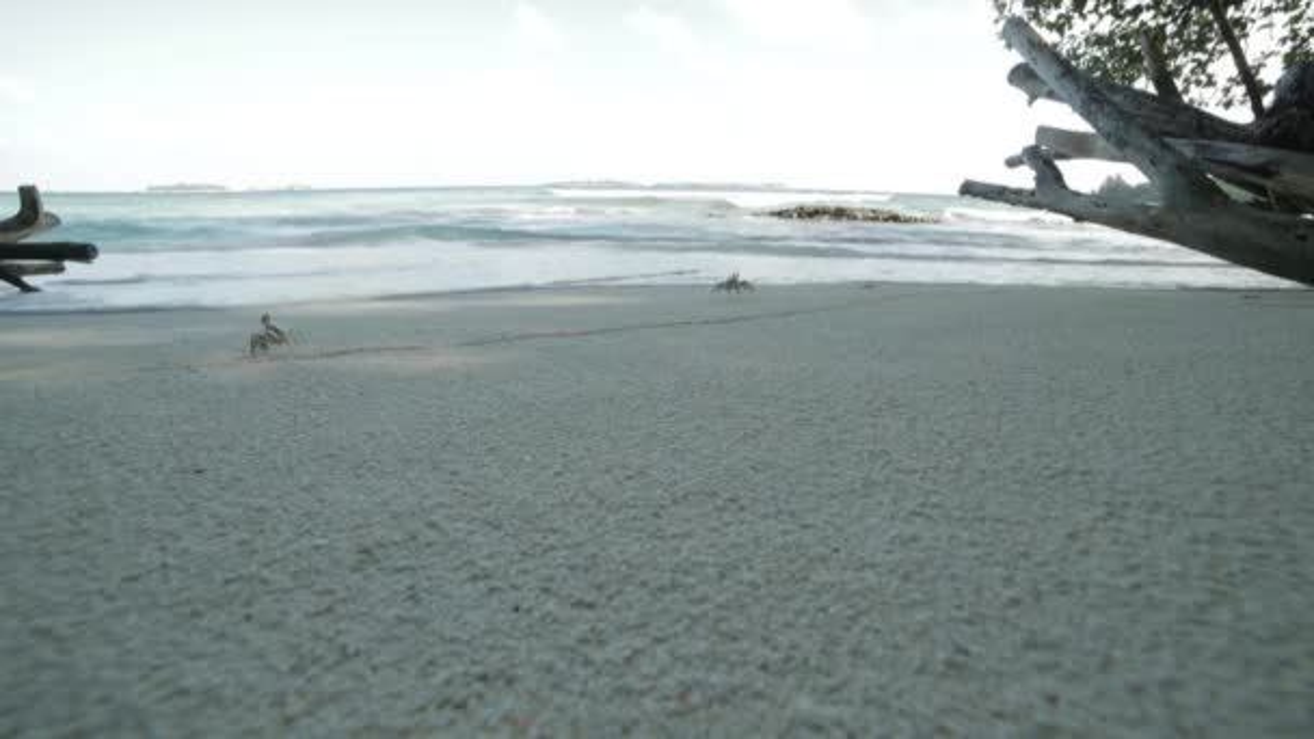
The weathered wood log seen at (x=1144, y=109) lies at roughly 6.7 feet from the camera.
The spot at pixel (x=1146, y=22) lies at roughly 7.8 feet from the camera.
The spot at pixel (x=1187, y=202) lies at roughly 6.2 feet from the camera.
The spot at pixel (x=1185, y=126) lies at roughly 6.6 feet from the camera.
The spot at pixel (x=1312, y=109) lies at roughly 6.3 feet from the camera.
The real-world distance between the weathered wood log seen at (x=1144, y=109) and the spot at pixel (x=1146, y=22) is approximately 1.8 feet.
